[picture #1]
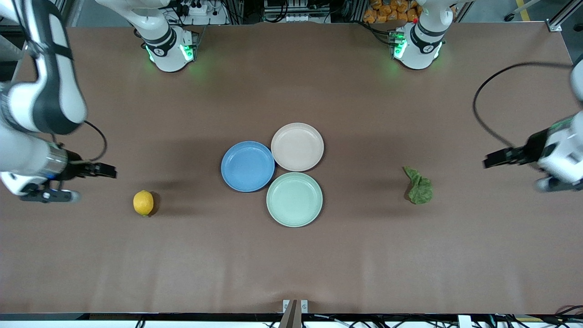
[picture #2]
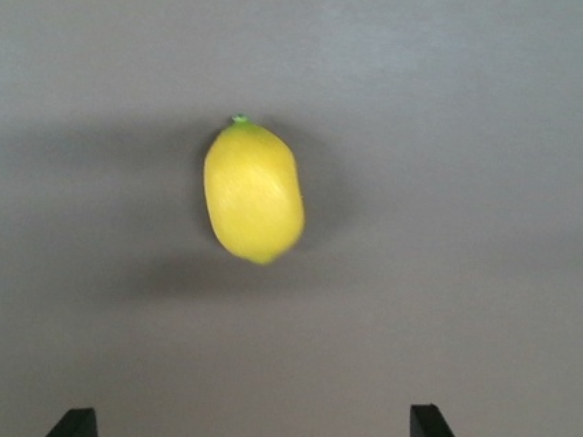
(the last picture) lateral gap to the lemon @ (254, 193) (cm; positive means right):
-0.8
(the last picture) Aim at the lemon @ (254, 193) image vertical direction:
up
